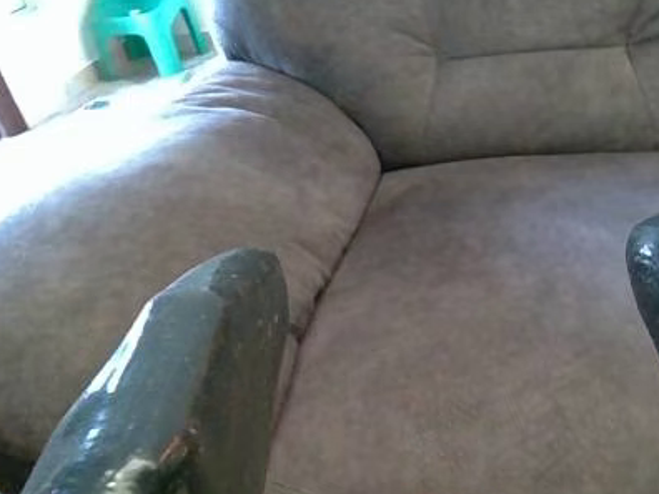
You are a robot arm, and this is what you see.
> Assess if the spot at pixel x=312, y=481 is at a larger distance from the camera than the spot at pixel x=551, y=150. Return a boolean.
false
> What distance separates the spot at pixel x=12, y=395 from the spot at pixel x=583, y=281?
about 43.7 centimeters
> Using depth, how far is the spot at pixel x=49, y=233 from the spot at pixel x=312, y=481?
about 27.5 centimeters
> For this image, determine the depth of the spot at pixel x=52, y=207.
about 57.5 centimeters
> How far is it from the spot at pixel x=551, y=150 over to the spot at pixel x=167, y=263?
about 51.3 centimeters
